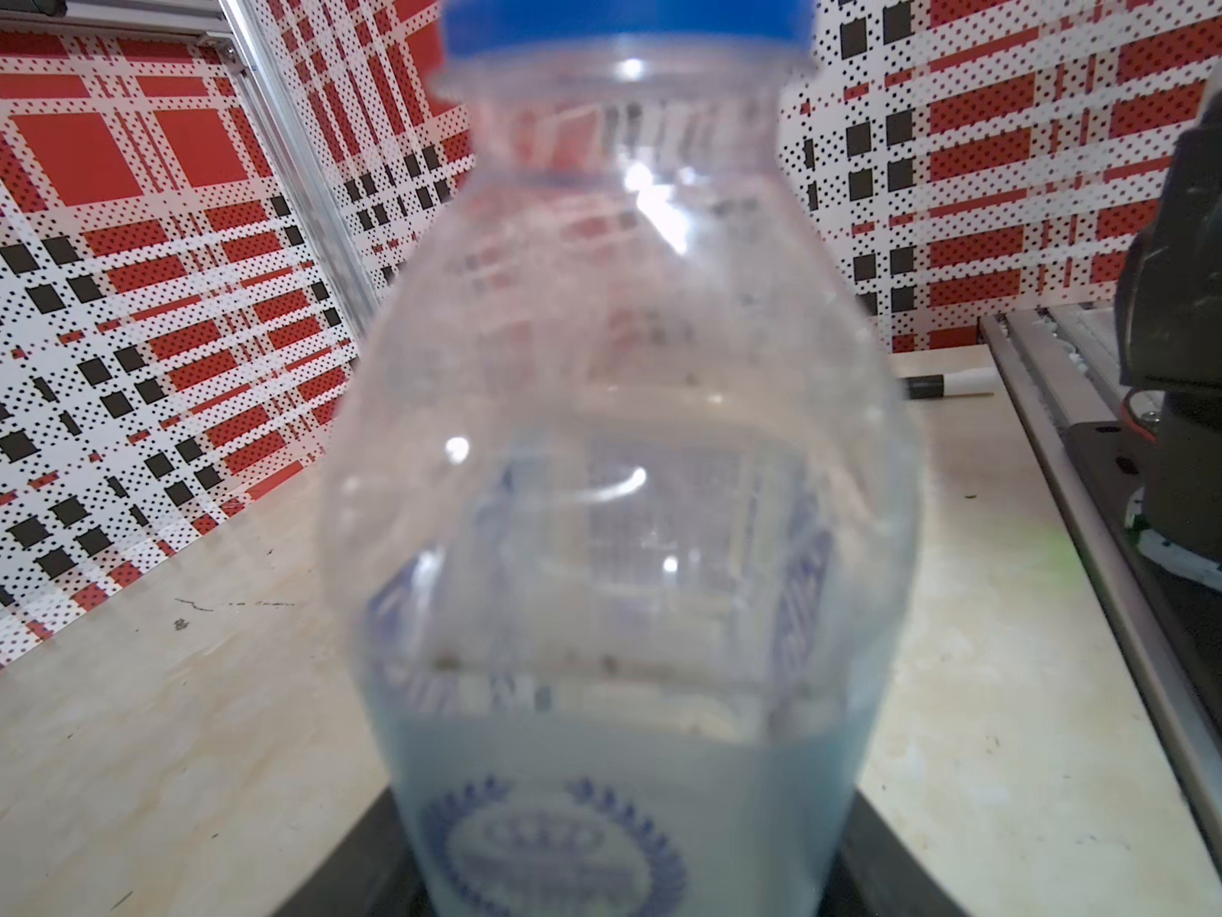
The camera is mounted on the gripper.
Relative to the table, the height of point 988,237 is 6.5 cm.
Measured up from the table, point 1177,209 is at 13.8 cm.
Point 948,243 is 6.7 cm above the table.
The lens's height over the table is 19.1 cm.
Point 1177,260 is 12.5 cm above the table.
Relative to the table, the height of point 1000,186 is 10.2 cm.
